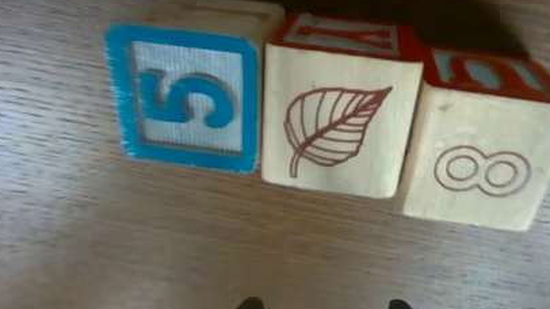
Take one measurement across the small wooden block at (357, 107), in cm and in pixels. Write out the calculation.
True size ≈ 3.0 cm
Edges: (264, 97), (412, 114)
Size in pixels = √((412 - 264)² + (114 - 97)²) = 149 px
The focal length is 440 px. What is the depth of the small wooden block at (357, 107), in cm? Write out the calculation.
Depth = focal length × true size / size in pixels = 440 × 3.0 / 149 = 8.9 cm
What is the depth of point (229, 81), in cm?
8.7
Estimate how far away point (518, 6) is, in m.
0.102
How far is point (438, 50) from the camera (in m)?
0.105
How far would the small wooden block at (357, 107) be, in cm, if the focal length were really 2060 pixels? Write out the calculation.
Depth = focal length × true size / size in pixels = 2060 × 3.0 / 149 = 41.5 cm
